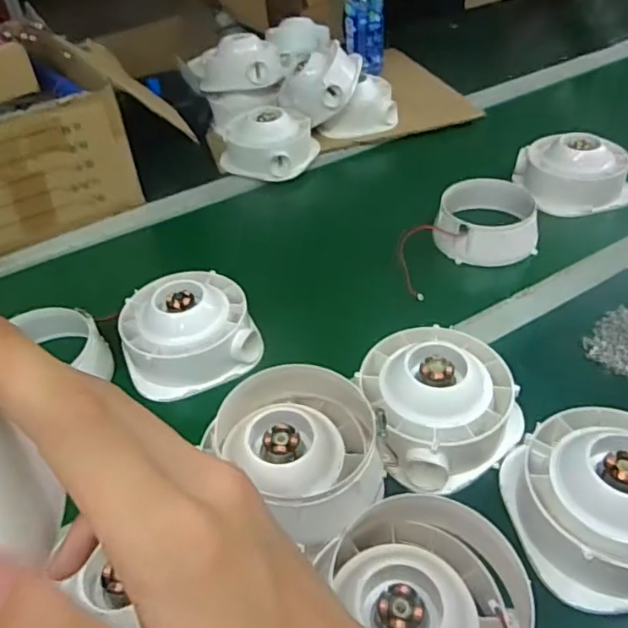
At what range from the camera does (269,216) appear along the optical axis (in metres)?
0.871

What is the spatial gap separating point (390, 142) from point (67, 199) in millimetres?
494

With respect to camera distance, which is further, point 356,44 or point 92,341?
point 356,44

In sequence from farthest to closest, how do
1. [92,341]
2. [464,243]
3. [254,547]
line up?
[464,243] > [92,341] > [254,547]

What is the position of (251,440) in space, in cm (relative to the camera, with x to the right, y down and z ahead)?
(-4.8, 9.6, 44.5)

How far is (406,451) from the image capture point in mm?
463

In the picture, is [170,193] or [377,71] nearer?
[170,193]

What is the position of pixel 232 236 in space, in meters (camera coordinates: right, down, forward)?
(-0.123, -0.117, 0.869)

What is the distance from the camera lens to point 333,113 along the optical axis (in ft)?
2.896

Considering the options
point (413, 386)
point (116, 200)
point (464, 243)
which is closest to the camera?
point (413, 386)

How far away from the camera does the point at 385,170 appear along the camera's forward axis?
0.938m

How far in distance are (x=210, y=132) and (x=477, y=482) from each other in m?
0.715

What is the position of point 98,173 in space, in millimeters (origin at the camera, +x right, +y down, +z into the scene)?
(-285, -186, 770)

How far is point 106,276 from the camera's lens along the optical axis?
0.838 metres

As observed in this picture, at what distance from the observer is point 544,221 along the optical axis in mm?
756

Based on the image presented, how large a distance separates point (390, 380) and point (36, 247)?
528 mm

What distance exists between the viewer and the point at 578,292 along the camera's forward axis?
63.1 cm

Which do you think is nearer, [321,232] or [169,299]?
[169,299]

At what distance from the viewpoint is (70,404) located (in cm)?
13.6

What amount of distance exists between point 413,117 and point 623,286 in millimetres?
476

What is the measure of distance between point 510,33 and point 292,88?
90.0cm

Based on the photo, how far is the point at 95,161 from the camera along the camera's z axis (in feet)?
2.483

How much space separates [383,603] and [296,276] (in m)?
0.605
